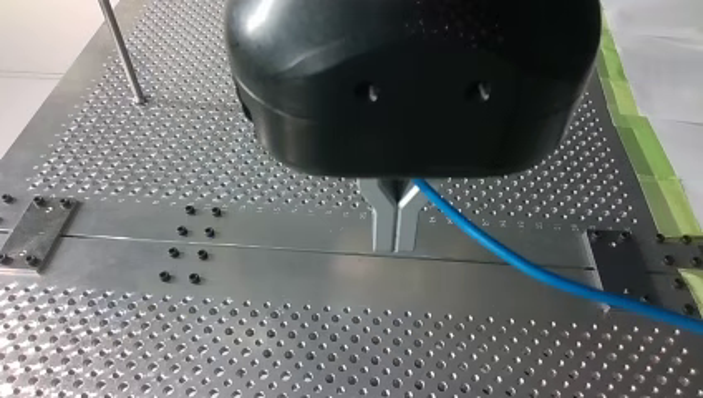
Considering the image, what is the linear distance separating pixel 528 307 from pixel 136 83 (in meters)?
0.570

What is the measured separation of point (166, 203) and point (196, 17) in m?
0.421

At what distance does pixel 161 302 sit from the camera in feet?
1.635

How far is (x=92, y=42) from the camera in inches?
31.43

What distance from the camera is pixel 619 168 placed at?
2.086 feet

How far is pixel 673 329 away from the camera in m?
0.491

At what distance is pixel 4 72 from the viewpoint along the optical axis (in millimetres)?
1828

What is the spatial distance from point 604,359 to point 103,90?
27.99 inches

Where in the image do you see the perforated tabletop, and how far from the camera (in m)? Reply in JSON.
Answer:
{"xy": [208, 330], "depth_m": 0.484}

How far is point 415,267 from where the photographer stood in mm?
532

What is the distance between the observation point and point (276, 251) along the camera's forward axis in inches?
21.34

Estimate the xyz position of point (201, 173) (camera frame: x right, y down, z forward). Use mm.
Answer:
(-190, -51, 615)

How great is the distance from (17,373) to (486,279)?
450 mm

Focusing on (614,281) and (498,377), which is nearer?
(498,377)

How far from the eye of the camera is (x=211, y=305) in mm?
497

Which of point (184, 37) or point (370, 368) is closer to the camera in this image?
point (370, 368)

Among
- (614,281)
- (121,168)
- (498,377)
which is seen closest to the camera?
(498,377)

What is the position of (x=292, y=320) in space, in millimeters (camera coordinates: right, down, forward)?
(-63, 103, 488)
